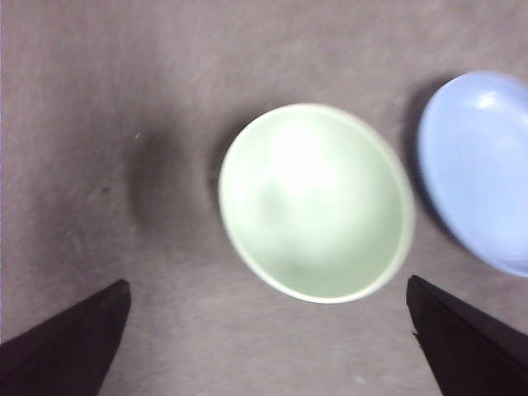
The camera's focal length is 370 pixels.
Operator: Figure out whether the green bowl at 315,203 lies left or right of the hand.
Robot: Hmm, right.
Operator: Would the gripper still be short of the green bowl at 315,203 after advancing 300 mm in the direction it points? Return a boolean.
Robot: False
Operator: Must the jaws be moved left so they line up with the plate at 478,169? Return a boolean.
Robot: False
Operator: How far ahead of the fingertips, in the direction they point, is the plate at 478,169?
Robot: 241 mm in the pointing direction.
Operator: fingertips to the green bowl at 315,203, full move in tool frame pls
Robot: It's 36 mm right, 42 mm down and 184 mm forward in the gripper's frame.
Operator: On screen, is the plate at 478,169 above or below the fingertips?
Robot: In the photo, the plate at 478,169 is above the fingertips.
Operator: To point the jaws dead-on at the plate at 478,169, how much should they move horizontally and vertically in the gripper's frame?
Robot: In the gripper's own frame, pointing the fingers straight at the plate at 478,169 calls for a shift of 197 mm right and 29 mm down.
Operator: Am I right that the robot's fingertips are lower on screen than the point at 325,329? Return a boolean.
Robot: False.
